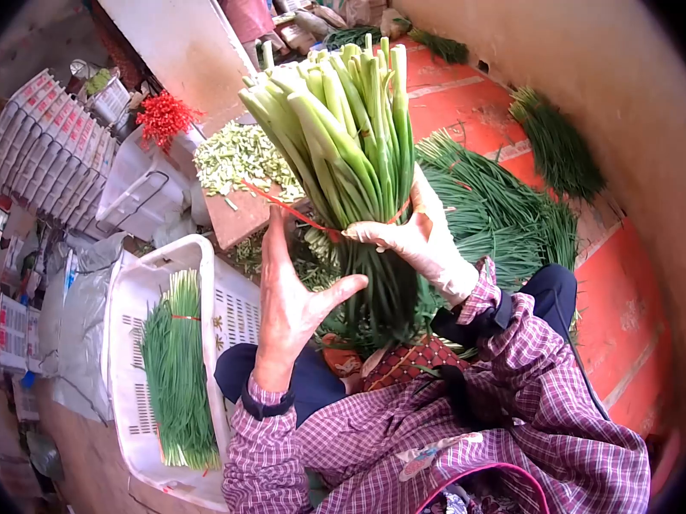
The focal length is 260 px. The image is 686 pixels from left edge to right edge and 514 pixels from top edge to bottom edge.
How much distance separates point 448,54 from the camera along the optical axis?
1.190 metres

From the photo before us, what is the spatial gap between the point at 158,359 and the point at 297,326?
28.01 inches

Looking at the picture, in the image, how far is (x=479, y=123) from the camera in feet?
3.203

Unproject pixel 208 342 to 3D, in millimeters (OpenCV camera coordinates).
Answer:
(-277, 177, 474)

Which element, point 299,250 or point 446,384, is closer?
point 446,384

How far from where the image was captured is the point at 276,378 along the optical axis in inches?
9.34

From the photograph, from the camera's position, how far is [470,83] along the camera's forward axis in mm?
1095

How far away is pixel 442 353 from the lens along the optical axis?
51.9 centimetres

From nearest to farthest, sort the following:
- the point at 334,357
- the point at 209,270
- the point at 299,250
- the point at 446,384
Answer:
1. the point at 446,384
2. the point at 209,270
3. the point at 334,357
4. the point at 299,250

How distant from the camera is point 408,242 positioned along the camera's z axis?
0.793 ft

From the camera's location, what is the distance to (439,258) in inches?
9.71

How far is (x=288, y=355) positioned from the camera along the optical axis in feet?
0.778

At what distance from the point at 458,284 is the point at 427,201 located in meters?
0.090

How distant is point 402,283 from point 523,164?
0.985 metres

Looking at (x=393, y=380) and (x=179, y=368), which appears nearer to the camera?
(x=393, y=380)

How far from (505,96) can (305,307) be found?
5.067ft

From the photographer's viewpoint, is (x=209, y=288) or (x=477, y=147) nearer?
(x=209, y=288)

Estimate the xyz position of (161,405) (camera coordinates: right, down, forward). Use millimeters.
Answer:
(-537, 447, 550)

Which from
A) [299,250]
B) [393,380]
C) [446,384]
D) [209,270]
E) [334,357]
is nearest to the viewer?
[446,384]

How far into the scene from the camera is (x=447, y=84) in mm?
1117

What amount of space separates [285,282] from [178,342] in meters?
0.596

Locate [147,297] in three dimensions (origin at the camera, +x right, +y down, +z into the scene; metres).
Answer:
(-0.694, 0.143, 0.740)

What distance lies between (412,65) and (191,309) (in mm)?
1724
